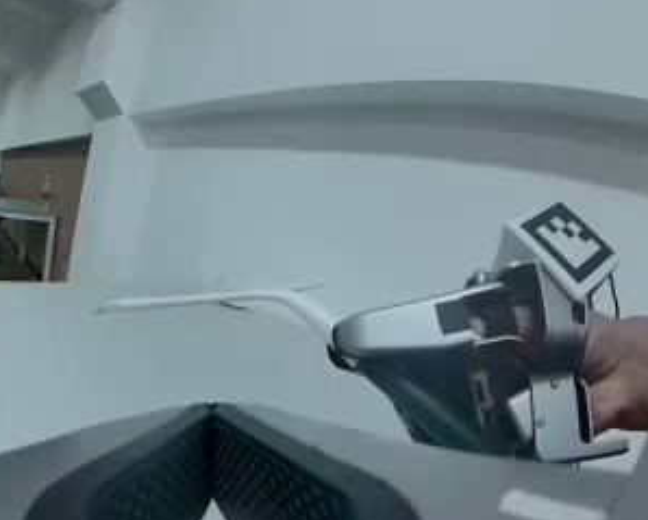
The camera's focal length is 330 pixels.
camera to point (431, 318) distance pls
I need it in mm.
approximately 197 millimetres

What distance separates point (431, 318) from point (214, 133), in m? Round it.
approximately 1.38 metres

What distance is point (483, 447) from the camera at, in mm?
approximately 192 millimetres

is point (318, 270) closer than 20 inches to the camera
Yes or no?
no

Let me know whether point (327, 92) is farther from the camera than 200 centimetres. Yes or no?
no

